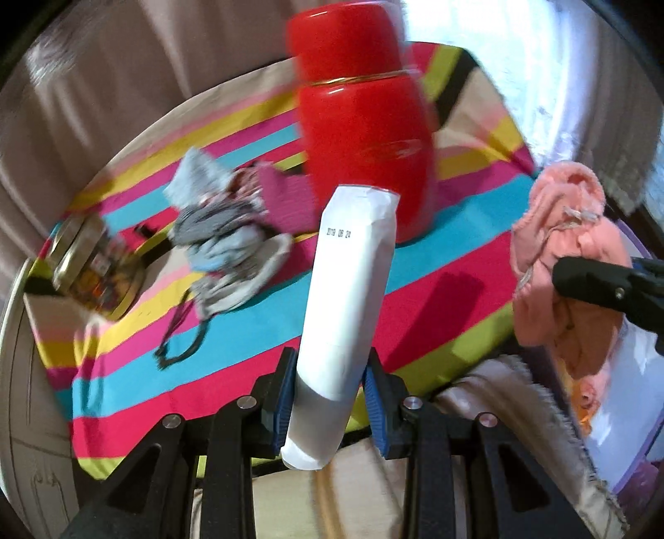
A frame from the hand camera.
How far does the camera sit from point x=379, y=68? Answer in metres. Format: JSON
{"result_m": 0.135}

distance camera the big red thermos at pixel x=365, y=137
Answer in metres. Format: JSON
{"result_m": 0.173}

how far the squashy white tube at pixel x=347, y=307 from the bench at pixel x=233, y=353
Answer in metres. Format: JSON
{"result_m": 0.182}

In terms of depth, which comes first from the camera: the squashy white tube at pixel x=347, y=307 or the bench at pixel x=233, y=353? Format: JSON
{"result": "squashy white tube"}

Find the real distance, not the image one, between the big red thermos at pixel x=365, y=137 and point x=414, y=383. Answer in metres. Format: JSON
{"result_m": 0.197}

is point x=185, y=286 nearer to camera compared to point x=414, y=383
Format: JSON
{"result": false}

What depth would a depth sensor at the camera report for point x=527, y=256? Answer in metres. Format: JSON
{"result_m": 0.096}

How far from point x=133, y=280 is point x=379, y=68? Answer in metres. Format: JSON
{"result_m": 0.419}

